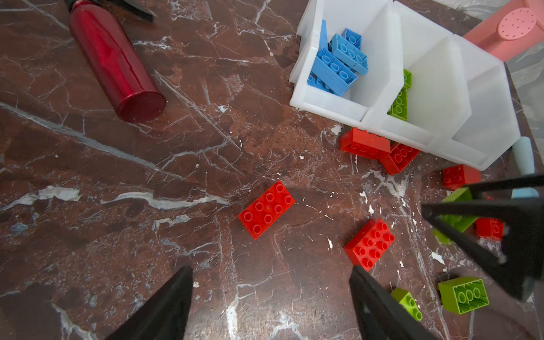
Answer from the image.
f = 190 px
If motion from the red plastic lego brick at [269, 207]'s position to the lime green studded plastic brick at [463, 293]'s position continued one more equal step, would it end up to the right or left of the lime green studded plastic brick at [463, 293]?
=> right
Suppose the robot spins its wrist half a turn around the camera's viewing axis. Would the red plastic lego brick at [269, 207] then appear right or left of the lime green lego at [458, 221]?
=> right
